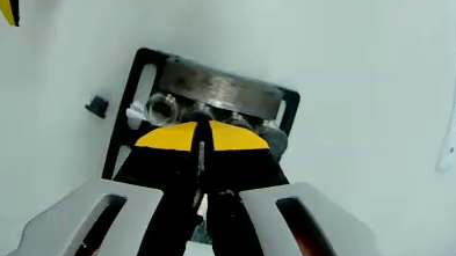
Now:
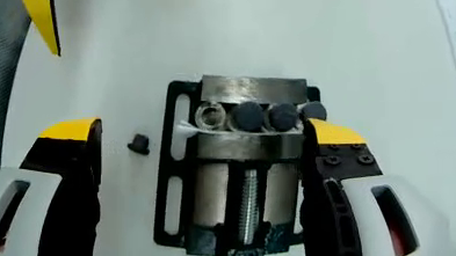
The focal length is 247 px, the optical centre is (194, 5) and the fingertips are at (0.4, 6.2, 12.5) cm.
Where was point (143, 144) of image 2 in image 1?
[100, 107]
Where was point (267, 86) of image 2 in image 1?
[240, 88]
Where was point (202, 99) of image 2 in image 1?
[160, 85]
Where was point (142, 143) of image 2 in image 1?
[99, 106]
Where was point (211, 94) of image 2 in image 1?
[171, 83]
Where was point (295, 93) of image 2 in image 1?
[267, 103]
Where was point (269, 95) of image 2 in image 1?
[238, 99]
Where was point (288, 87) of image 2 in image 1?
[262, 96]
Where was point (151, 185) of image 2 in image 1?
[102, 148]
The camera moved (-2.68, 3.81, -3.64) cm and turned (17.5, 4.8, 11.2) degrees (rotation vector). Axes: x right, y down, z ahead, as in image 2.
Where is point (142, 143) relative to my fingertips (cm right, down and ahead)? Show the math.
In image 1: (99, 106)
Lens distortion: large, but it has little effect on this depth
Without the rotation = (99, 106) rotated by (-17.5, -4.8, -11.2) degrees = (86, 242)
Shift in y = 242 - 143 = 99 px
Pixels from centre = 242 - 5 = 237 px
Depth = (focal length * move down - pixels from centre * move ahead) / shift = (247 * 3.81 - 237 * (-3.64)) / 99 = (941.07 - (-862.68)) / 99 = 1803.75 / 99 = 18.2 cm
Right of the camera: about -4.4 cm
Down from the camera: about 11.7 cm
From the fingertips = (right, down, depth) - fingertips = (-4.4, 11.7, 18.2) - (0.4, 6.2, 12.5) = (-4.8, 5.5, 5.7) cm
Between the fingers? no
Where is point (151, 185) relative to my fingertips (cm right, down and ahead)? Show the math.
In image 1: (102, 148)
Lens distortion: large, but it has little effect on this depth
Without the rotation = (102, 148) rotated by (-17.5, -4.8, -11.2) degrees = (94, 310)
Shift in y = 310 - 185 = 125 px
Pixels from centre = 310 - 5 = 305 px
Depth = (focal length * move down - pixels from centre * move ahead) / shift = (247 * 3.81 - 305 * (-3.64)) / 125 = (941.07 - (-1110.2)) / 125 = 2051.27 / 125 = 16.4 cm
Right of the camera: about -3.6 cm
Down from the camera: about 15.1 cm
From the fingertips = (right, down, depth) - fingertips = (-3.6, 15.1, 16.4) - (0.4, 6.2, 12.5) = (-4.0, 8.9, 3.9) cm
Between the fingers? no
